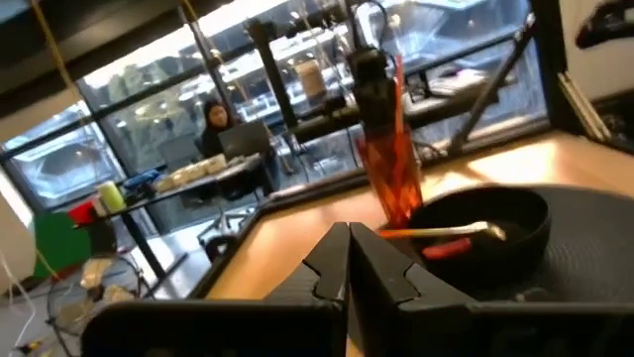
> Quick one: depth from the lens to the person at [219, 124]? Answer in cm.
The camera is 261.4 cm from the person at [219, 124].
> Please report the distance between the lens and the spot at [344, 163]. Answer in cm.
Close to 328.0 cm.
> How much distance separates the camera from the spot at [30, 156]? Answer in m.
3.775 m, roughly.
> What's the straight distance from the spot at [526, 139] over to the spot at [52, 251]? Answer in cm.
Close to 413.1 cm.
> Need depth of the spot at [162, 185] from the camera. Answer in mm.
2384 mm from the camera.
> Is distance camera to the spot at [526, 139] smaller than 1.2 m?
yes
